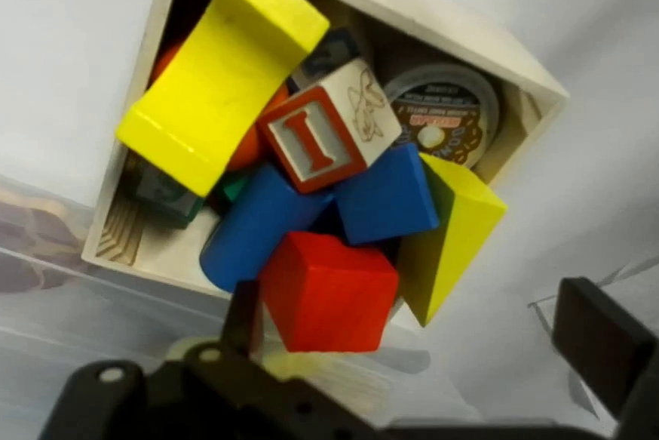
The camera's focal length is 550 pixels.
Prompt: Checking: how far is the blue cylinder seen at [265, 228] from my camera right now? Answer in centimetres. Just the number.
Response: 20.4

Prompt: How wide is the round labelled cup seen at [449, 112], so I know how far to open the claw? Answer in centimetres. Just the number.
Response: 3.3

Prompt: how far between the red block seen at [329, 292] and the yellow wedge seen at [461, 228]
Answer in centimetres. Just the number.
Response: 4.9

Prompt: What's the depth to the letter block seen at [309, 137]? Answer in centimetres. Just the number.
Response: 17.5

